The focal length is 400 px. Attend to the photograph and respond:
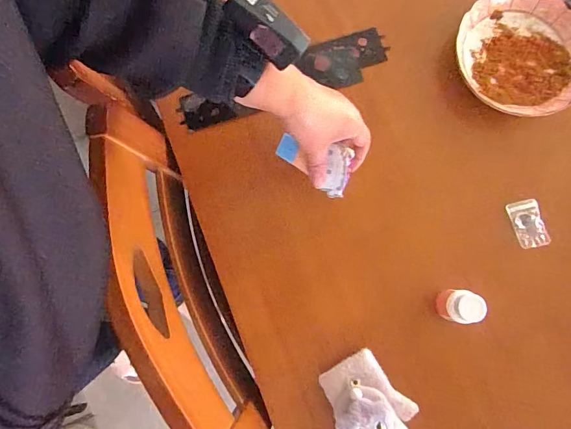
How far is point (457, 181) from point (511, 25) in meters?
0.224

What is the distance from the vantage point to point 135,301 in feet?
1.225

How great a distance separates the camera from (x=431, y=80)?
1.733 feet

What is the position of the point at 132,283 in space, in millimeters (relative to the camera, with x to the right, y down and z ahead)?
(-146, 66, 383)

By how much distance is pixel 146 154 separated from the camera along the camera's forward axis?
466 mm

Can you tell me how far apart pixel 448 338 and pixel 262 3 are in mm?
418

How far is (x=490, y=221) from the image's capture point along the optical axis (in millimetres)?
503

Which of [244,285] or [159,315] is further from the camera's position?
[244,285]

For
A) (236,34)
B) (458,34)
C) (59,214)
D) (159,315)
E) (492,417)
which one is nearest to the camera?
(59,214)

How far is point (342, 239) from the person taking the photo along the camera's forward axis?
1.665ft

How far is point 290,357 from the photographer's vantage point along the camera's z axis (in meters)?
0.477

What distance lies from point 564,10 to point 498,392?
488 millimetres

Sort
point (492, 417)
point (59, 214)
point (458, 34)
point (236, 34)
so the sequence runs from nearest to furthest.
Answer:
point (59, 214) < point (236, 34) < point (492, 417) < point (458, 34)

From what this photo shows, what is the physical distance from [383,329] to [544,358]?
0.645 feet

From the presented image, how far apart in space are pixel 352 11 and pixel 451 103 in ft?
0.654

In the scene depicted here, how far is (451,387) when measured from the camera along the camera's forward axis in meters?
0.472

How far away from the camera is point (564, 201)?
1.649 ft

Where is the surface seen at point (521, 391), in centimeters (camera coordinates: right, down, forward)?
(28.0, 21.0, 47.3)

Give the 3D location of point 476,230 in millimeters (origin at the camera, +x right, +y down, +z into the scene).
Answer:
(241, 20, 504)

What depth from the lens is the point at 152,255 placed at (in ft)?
1.436

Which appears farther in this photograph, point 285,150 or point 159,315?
point 285,150

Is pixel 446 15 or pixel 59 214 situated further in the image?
pixel 446 15

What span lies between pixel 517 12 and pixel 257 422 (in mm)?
608
